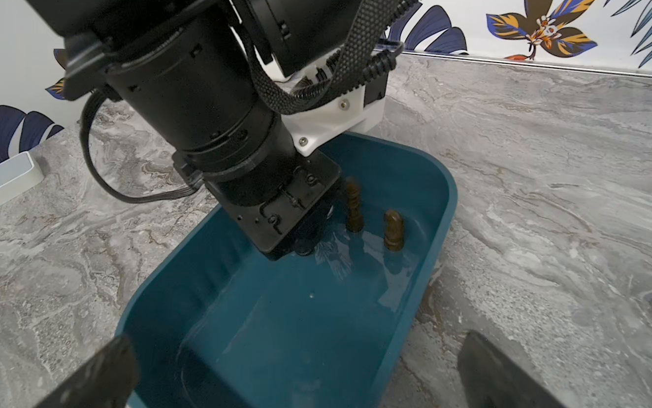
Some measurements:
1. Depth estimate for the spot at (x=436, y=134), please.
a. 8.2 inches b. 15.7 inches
b
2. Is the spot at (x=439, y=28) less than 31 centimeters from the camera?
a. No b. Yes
a
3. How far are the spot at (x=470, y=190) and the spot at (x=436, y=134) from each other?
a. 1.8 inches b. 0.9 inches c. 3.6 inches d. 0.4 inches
c
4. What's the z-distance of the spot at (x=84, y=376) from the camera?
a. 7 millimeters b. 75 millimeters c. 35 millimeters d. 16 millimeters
b
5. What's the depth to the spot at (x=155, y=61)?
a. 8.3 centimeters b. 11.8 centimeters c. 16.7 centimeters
b
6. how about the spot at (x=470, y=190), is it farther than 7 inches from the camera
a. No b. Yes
b
